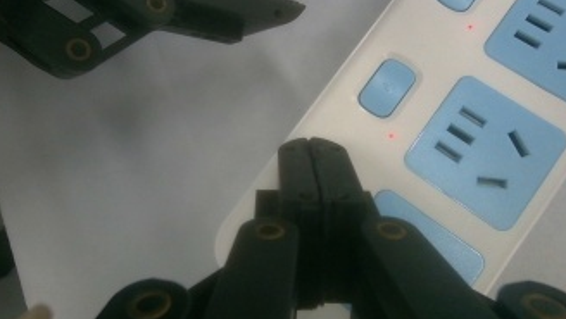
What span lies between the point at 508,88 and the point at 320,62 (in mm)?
66

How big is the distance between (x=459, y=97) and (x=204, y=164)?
92 mm

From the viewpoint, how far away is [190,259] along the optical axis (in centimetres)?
14.0

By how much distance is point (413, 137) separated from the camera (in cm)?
11.0

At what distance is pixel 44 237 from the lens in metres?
0.147

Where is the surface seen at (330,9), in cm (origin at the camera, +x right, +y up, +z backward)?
(1.9, 6.1, -15.0)

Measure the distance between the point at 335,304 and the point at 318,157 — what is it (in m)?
0.033

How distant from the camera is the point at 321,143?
4.35 inches

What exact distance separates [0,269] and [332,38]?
29.4cm

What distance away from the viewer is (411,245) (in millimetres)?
67

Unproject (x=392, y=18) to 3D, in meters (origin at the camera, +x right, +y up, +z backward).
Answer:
(0.034, 0.045, -0.117)

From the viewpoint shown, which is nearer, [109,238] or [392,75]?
[392,75]

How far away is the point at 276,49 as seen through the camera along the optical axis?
0.491 ft

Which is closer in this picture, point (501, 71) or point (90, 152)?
point (501, 71)

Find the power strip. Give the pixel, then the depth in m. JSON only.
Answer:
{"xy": [504, 111], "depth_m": 0.108}

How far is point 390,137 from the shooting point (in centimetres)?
11.0

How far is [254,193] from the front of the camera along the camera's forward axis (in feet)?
0.304

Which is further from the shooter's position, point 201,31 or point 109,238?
point 109,238
